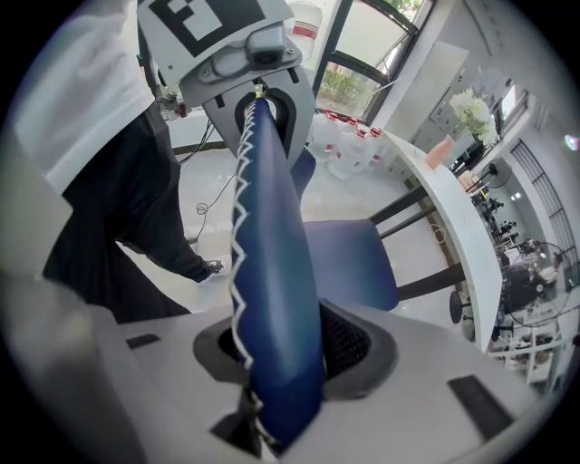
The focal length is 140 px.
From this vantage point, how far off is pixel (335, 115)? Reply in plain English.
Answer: Approximately 106 cm.
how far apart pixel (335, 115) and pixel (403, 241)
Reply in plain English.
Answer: Looks like 144 cm.
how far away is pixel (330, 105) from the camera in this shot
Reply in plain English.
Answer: 136 cm from the camera.
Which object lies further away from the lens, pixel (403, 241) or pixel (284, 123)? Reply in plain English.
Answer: It would be pixel (403, 241).
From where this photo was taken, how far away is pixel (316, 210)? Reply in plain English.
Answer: Looks like 114 cm.
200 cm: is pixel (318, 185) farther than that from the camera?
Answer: No.
